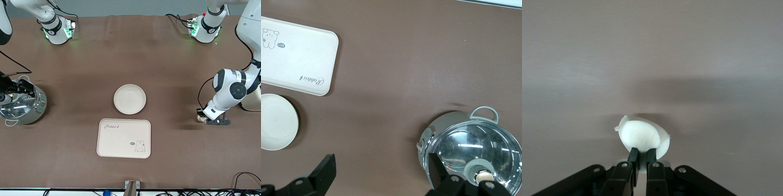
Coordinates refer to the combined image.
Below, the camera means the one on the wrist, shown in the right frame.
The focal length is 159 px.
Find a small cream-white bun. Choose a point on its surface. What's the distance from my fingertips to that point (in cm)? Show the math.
Where the fingertips would meet: pixel (643, 159), depth ≈ 16.4 cm
Small cream-white bun: pixel (642, 136), depth ≈ 14.7 cm
Ahead = object depth - fingertip depth = 14.7 - 16.4 = -1.7 cm
Right of the fingertips ≈ 0.0 cm
Down from the fingertips ≈ -2.8 cm
Straight-line distance = √(ahead² + right² + down²) = √((-1.7)² + 0.0² + (-2.8)²) = 3.3 cm
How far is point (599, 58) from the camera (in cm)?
17.7
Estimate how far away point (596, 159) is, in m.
0.190
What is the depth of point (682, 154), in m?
0.195
